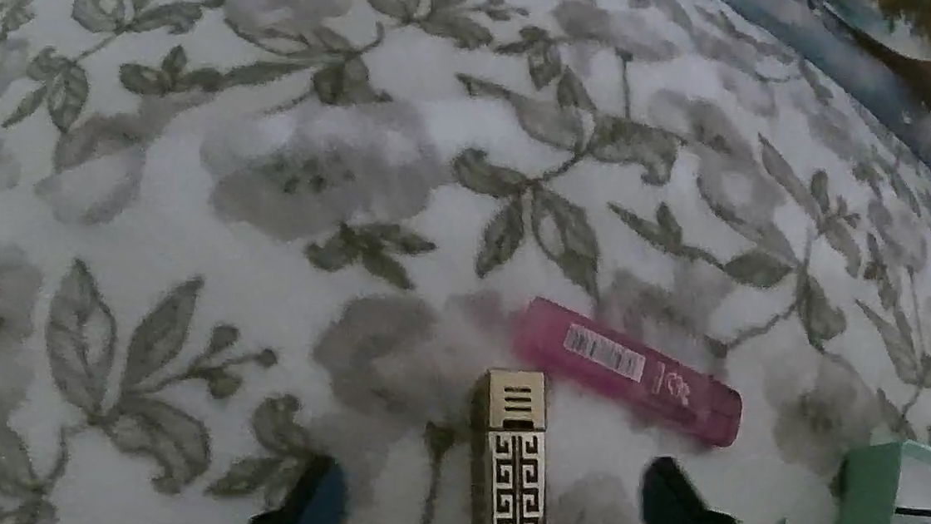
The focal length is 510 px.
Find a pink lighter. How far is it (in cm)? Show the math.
Position in the image: (558, 340)
Opposite edges: (617, 400), (642, 343)
Span in pixels = sqrt((642 - 617)^2 + (400 - 343)^2) = 62 px
Physical span ≈ 1.9 cm
Distance = focal length * physical span / span in pixels = 510 * 1.9 / 62 = 15.6 cm
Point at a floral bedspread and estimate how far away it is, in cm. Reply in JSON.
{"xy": [211, 164], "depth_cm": 14.2}
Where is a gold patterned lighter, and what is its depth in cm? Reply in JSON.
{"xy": [512, 404], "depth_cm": 12.8}
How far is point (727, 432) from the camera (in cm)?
15.5
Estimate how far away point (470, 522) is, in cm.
13.5
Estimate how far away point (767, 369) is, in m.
0.176
